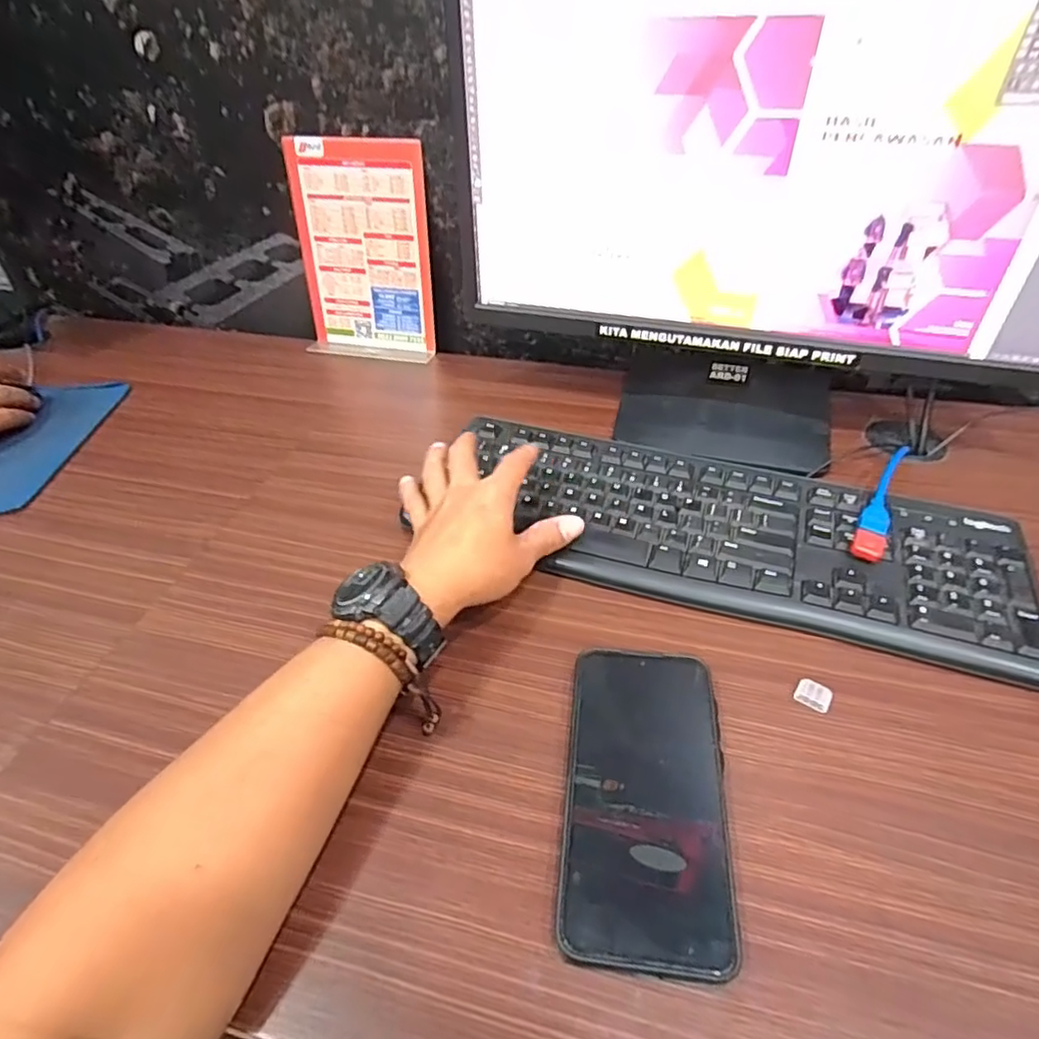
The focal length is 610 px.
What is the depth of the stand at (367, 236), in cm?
65.9
